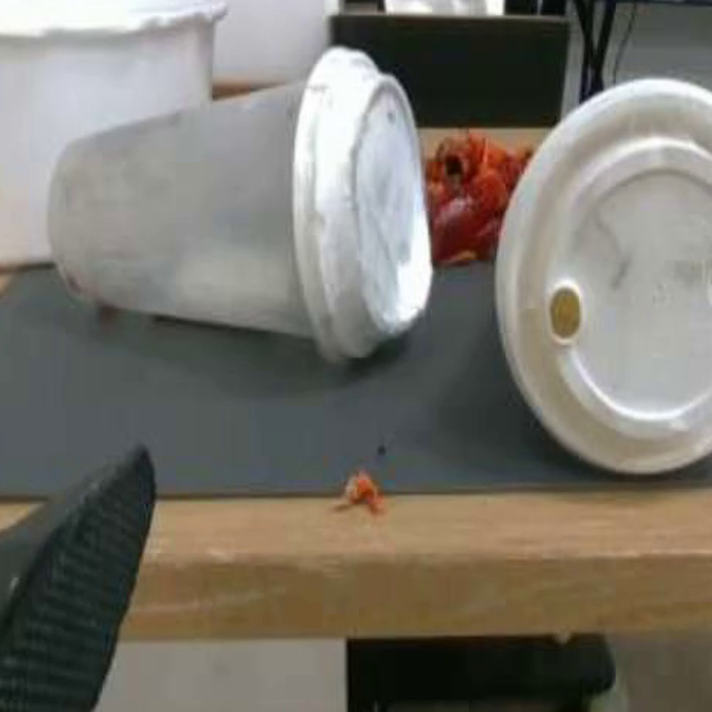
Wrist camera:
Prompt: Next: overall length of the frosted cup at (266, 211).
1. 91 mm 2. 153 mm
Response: 2

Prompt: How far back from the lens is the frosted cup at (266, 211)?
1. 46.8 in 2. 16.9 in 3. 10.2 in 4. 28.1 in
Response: 3

